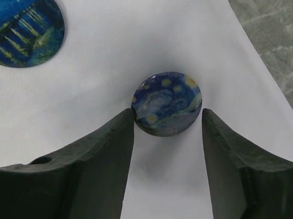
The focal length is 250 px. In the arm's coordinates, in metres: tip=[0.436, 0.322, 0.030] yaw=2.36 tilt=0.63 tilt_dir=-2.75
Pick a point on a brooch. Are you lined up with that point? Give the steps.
Brooch: at (167, 102)
Going straight down, the gripper lands at: (166, 113)
Gap right in the image ~ 0.000 m
Gap up in the image ~ 0.007 m
Image right, in the arm's axes = (cos(yaw), sin(yaw)) = (cos(2.36), sin(2.36)) = (-0.710, 0.704)
Image up, in the arm's axes = (-sin(yaw), cos(yaw)) = (-0.704, -0.710)
Move = gap right * image right + gap up * image up = 0.000 * (-0.710, 0.704) + 0.007 * (-0.704, -0.710) = (-0.005, -0.005) m
Goal = tip + move = (0.436, 0.322) + (-0.005, -0.005) = (0.431, 0.317) m
Length of the move = sqrt((-0.005)**2 + (-0.005)**2) = 0.007 m
Lined up (within 0.02 m)? 0.007 < 0.02, so yes
